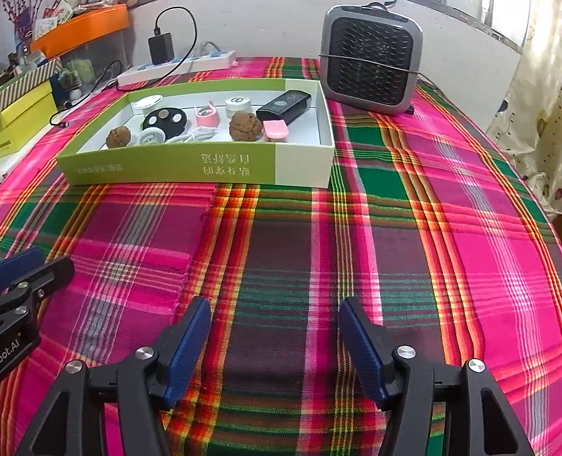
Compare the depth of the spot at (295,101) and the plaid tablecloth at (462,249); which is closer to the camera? The plaid tablecloth at (462,249)
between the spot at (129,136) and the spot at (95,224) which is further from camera The spot at (129,136)
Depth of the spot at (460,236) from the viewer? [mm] About 157 mm
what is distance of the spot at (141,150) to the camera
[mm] About 159 mm
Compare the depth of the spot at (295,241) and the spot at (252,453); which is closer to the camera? The spot at (252,453)
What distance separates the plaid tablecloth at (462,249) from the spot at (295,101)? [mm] About 198 mm
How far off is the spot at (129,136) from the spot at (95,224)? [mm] About 104 mm
